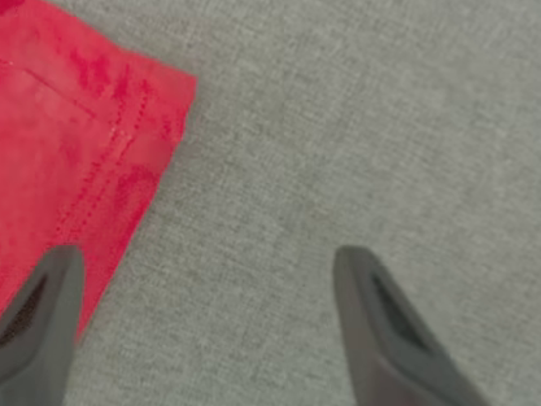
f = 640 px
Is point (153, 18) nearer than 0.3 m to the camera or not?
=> yes
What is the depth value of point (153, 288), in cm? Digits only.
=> 16.7
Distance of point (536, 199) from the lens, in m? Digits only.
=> 0.197
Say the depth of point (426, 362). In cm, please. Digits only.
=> 8.3
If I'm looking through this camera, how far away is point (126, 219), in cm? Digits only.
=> 16.3
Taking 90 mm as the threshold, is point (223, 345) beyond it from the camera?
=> yes
